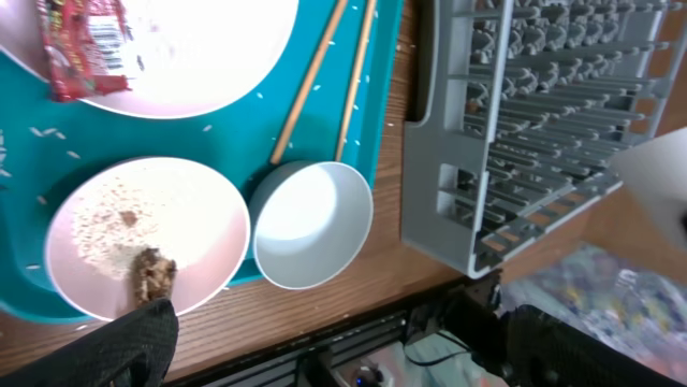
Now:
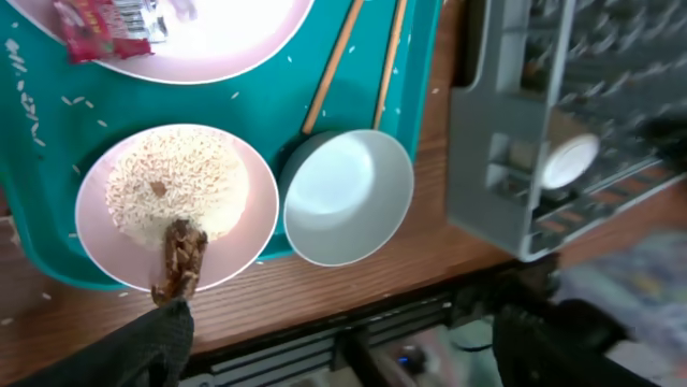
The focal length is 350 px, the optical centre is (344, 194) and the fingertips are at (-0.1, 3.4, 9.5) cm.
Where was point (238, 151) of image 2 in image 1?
[209, 181]
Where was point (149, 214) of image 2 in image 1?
[118, 243]
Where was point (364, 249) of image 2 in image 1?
[327, 272]
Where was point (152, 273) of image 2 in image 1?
[120, 303]
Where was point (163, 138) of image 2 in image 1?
[136, 169]
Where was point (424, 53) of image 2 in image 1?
[381, 91]
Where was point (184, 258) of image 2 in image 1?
[154, 287]
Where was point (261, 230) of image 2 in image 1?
[231, 255]
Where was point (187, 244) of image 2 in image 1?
[157, 272]
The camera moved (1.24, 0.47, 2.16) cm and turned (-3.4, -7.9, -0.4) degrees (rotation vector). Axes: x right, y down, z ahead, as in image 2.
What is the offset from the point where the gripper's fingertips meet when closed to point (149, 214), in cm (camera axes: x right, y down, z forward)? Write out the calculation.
Same point in image 1: (118, 243)
Lens distortion: small
Corrected for the turn = (118, 243) rotated by (3.4, 7.9, 0.4) degrees = (182, 218)
Parallax in x = 182 - 149 = 33 px
Pixels from centre = 182 - 344 = -162 px
Depth = (focal length * move right - pixels from centre * move ahead) / parallax = (350 * 1.24 - (-162) * 2.16) / 33 = (434 - (-349.92)) / 33 = 783.92 / 33 = 23.8 cm
Right of the camera: about -13.4 cm
Down from the camera: about 1.3 cm
From the fingertips = (right, down, depth) - fingertips = (-13.4, 1.3, 23.8) - (-0.1, 3.4, 9.5) = (-13.3, -2.1, 14.3) cm
Between the fingers? no
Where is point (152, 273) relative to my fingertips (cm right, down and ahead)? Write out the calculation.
Same point in image 1: (120, 303)
Lens distortion: small
Corrected for the turn = (120, 303) rotated by (3.4, 7.9, 0.4) degrees = (185, 272)
Parallax in x = 185 - 152 = 33 px
Pixels from centre = 185 - 344 = -159 px
Depth = (focal length * move right - pixels from centre * move ahead) / parallax = (350 * 1.24 - (-159) * 2.16) / 33 = (434 - (-343.44)) / 33 = 777.44 / 33 = 23.6 cm
Right of the camera = (x - centre x) * depth / focal length = (152 - 344) * 23.6 / 350 = -12.9 cm
Down from the camera = (y - centre y) * depth / focal length = (273 - 194) * 23.6 / 350 = 5.3 cm
From the fingertips = (right, down, depth) - fingertips = (-12.9, 5.3, 23.6) - (-0.1, 3.4, 9.5) = (-12.8, 1.9, 14.1) cm
Between the fingers? no
